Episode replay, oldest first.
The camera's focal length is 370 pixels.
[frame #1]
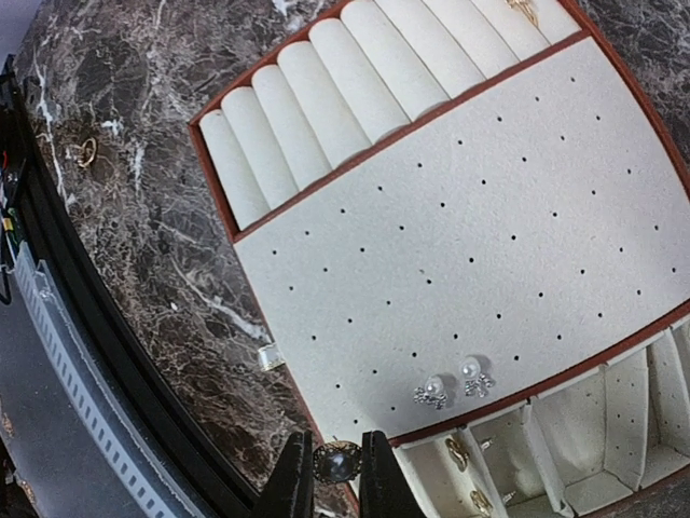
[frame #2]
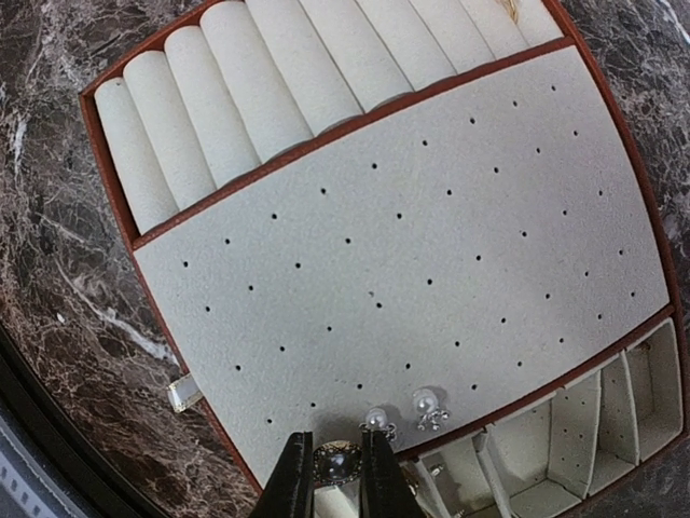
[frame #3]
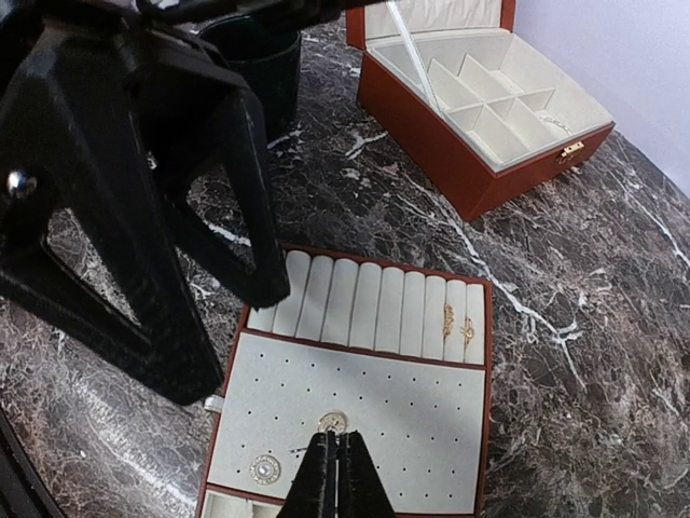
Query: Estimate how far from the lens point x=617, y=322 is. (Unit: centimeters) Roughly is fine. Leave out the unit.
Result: 26
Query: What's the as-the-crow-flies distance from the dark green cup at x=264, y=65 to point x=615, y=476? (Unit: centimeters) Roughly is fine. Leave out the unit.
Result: 41
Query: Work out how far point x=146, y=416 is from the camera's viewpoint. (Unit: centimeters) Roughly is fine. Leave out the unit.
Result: 19
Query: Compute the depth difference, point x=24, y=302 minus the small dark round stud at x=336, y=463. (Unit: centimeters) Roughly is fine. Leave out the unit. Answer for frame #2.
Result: 6
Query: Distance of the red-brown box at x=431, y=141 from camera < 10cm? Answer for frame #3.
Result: No
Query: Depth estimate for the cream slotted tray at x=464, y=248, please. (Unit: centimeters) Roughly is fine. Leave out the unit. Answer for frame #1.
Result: 10
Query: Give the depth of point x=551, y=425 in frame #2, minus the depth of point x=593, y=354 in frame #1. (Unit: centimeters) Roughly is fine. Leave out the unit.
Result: 2
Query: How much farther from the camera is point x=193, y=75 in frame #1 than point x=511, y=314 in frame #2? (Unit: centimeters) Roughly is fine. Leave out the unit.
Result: 9
